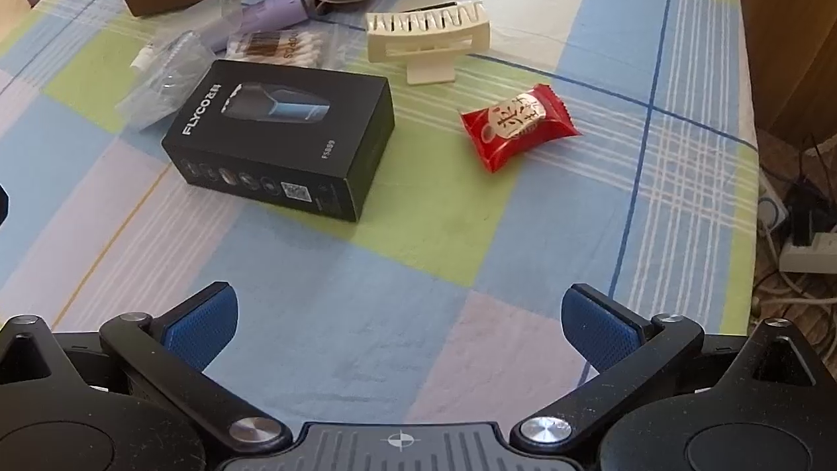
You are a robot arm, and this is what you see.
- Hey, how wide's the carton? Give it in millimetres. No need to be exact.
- About 88 millimeters
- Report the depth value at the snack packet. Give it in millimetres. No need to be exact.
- About 289 millimeters
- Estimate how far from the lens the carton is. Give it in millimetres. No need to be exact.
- About 274 millimeters
